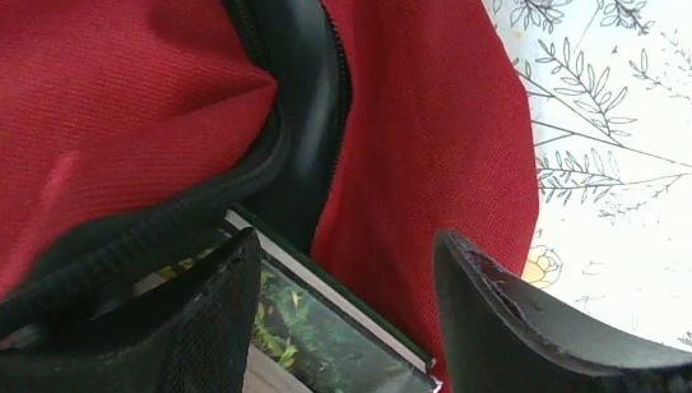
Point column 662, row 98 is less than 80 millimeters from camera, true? no
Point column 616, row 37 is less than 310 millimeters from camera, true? yes
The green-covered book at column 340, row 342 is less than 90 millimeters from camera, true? no
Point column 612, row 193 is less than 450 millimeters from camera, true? yes
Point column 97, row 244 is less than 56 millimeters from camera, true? no
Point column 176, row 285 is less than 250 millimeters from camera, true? yes
